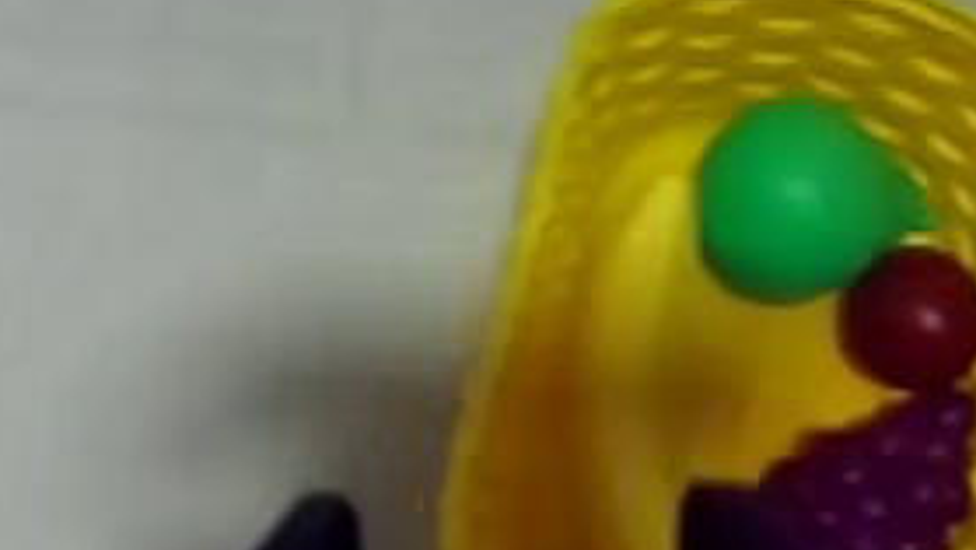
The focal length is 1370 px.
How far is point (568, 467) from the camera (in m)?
0.42
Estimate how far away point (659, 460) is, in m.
0.43
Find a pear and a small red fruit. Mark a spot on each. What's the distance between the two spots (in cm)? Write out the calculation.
Pear: pixel (795, 197), depth ≈ 40.6 cm
Small red fruit: pixel (914, 313), depth ≈ 41.3 cm
Offset across the image ≈ 5.3 cm
Depth offset = 41.3 - 40.6 = 0.7 cm
Total distance = √(offset across the image² + depth offset²) = √(5.3² + 0.7²) = 5.3 cm
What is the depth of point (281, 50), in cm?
45.4
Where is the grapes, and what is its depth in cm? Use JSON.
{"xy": [872, 509], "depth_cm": 40.4}
